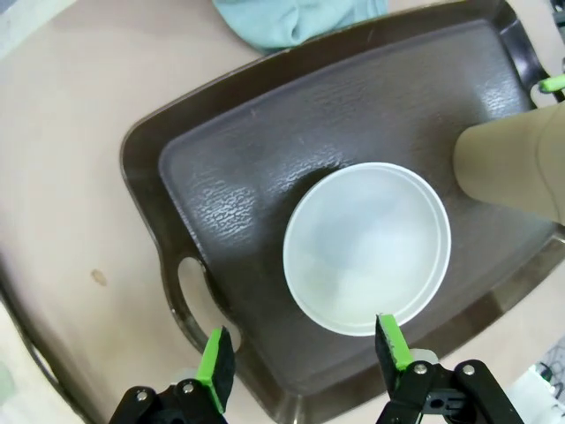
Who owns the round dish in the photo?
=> The photo can't show that.
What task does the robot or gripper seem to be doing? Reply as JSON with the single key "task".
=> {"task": "handling tableware on a tray"}
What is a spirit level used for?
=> It is used to check whether a surface is perfectly horizontal or vertical.
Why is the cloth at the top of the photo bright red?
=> The cloth isn't red; it is a light teal-blue.
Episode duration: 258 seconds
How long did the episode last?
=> 258 seconds
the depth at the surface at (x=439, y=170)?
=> 24.5 centimeters
